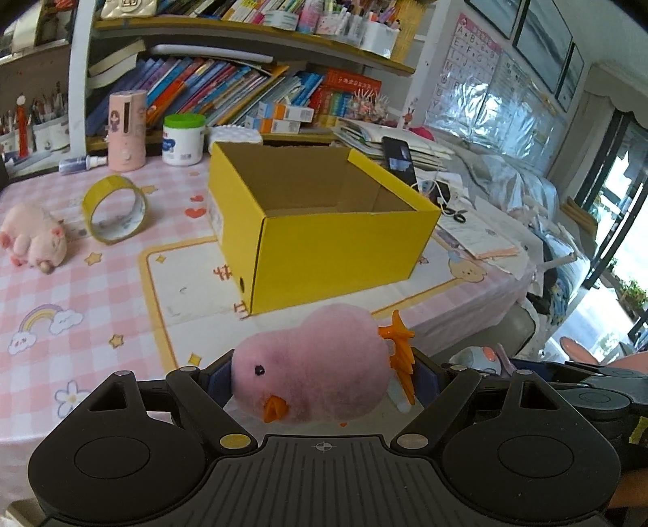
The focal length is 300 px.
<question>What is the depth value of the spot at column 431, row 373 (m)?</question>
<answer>roughly 0.109 meters</answer>
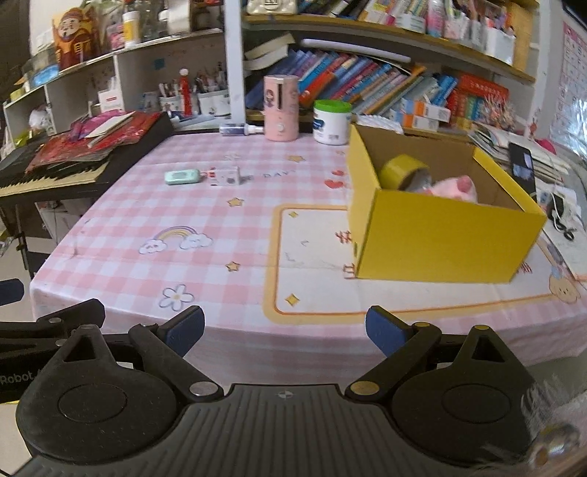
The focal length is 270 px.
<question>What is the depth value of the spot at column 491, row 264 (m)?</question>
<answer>roughly 0.268 meters</answer>
